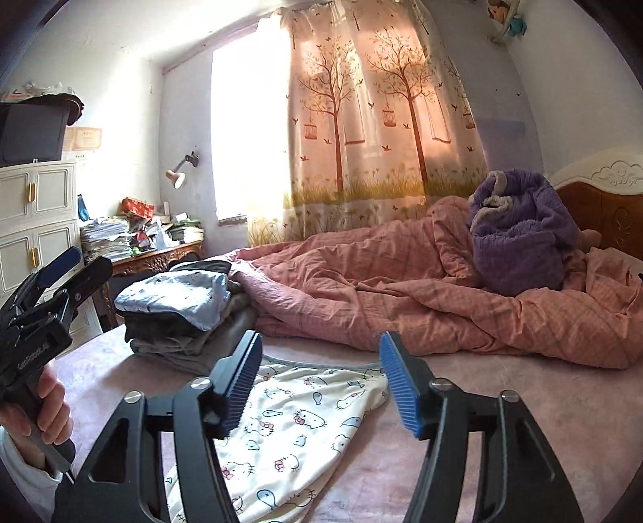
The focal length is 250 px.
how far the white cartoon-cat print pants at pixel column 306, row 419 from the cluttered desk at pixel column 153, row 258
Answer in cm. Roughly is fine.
138 cm

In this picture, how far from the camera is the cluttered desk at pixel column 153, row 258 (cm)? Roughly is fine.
123 cm

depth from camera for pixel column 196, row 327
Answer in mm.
453 mm

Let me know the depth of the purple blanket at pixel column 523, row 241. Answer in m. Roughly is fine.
0.46 m

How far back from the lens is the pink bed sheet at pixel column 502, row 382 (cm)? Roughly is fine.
30 cm

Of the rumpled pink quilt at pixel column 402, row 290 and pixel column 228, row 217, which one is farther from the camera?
Pixel column 228, row 217

